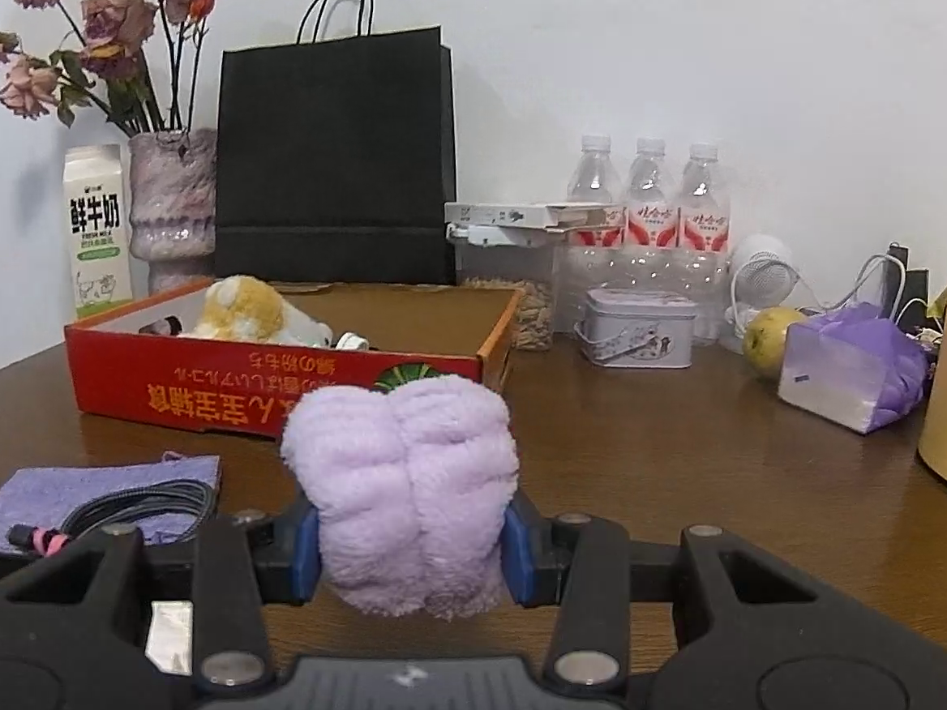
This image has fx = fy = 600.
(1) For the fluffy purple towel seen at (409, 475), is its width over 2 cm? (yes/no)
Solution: Yes
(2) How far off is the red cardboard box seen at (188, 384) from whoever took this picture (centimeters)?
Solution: 39.4 cm
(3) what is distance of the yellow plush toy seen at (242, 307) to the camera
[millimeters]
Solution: 422 mm
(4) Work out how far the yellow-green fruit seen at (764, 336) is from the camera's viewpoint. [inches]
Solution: 18.9 in
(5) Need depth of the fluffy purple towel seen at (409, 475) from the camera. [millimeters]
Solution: 122 mm
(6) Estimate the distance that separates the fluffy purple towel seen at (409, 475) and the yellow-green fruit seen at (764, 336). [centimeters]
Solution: 48.3 cm
